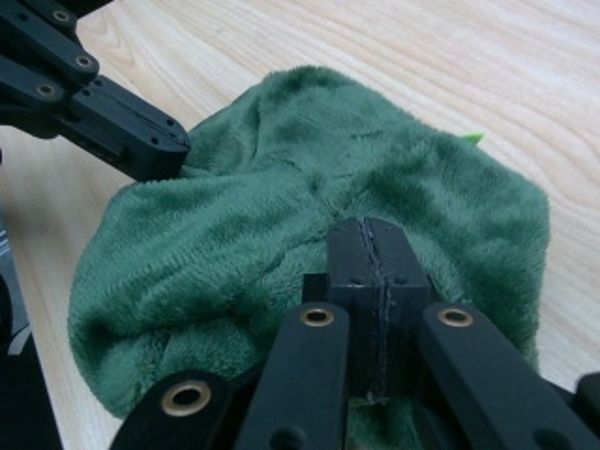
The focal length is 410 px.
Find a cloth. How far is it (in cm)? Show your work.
Pixel: (306, 179)
Opposite edges: (82, 258), (547, 201)
Size in pixels = sqrt((547 - 82)^2 + (258 - 201)^2) = 468 px
Actual size ≈ 13.7 cm
Distance from the camera = focal length * actual size / size in pixels = 410 * 13.7 / 468 = 12.0 cm
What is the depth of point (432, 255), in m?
0.109
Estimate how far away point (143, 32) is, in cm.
36.0
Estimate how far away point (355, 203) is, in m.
0.126
